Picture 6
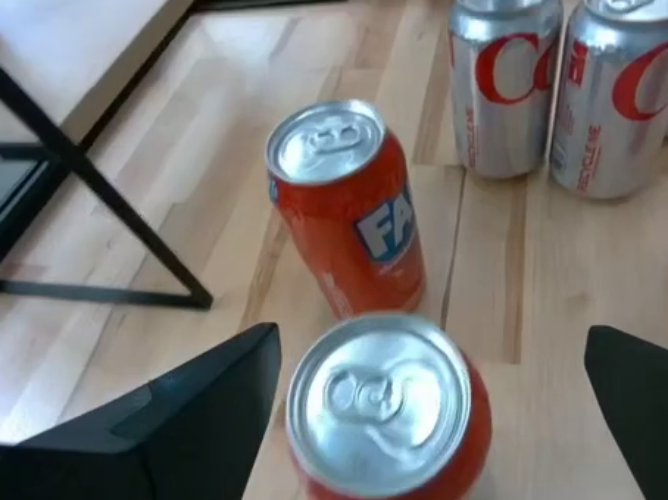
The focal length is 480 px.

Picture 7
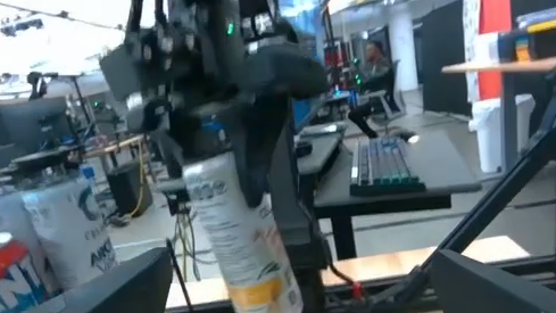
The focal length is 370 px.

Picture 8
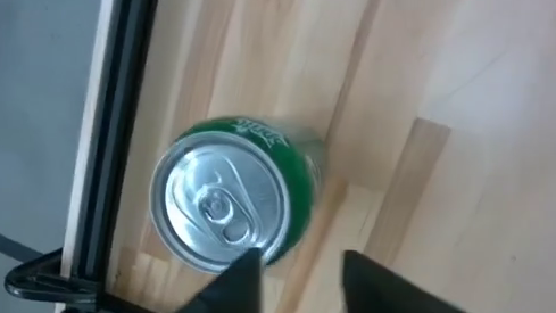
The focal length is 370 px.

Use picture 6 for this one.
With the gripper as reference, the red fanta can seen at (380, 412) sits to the left.
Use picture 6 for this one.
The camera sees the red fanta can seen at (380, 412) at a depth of 5 in.
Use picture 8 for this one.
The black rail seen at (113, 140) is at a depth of 10 in.
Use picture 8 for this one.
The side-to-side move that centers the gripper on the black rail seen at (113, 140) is 5 in to the left.
